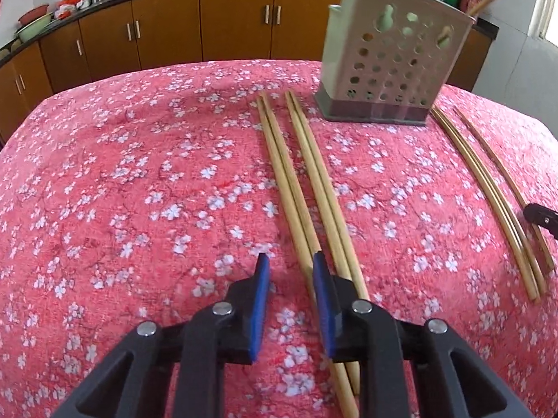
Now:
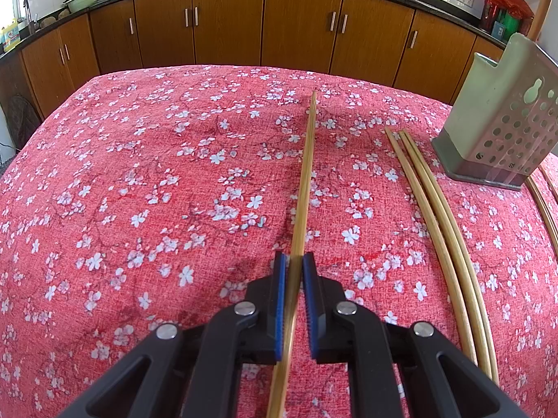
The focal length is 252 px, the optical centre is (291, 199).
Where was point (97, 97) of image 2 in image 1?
[46, 115]
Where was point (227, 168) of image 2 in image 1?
[127, 144]
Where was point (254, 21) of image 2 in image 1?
[192, 25]
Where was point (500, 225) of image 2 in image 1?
[384, 152]
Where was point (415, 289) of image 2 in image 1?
[263, 208]
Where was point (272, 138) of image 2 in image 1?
[164, 117]
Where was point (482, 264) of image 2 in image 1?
[352, 185]
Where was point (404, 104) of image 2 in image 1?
[294, 71]
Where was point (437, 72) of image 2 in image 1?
hidden
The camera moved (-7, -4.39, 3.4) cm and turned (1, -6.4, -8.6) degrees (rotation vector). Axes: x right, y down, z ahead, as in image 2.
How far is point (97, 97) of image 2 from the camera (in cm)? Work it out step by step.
Same point in image 1: (46, 115)
Lens distortion: too large to triangulate
Estimated depth ≈ 21.3 cm
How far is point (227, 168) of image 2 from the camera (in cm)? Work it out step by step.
Same point in image 1: (127, 144)
Lens distortion: too large to triangulate
Estimated depth ≈ 16.3 cm
